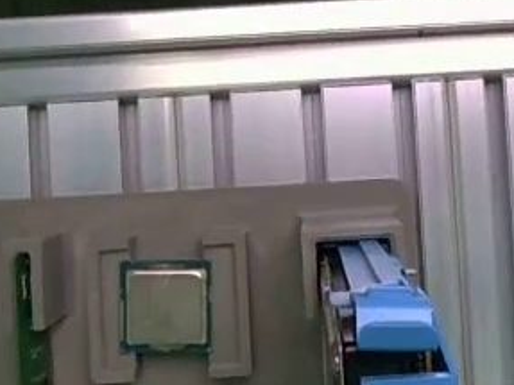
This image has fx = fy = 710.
The distance between the lens and the processor chip is 28.3 cm.
The physical width of the processor chip comes out to 3.5 cm.
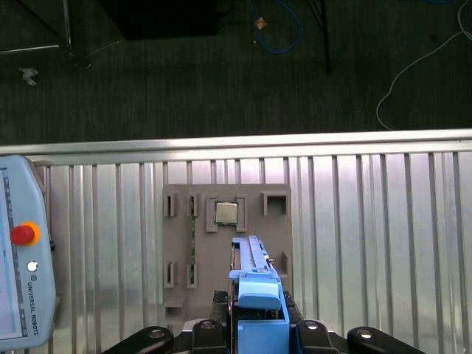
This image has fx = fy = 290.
The distance between the lens and the small chip at pixel 225,209 is 45.6 cm.
The physical width of the small chip at pixel 225,209 comes out to 3.5 cm.
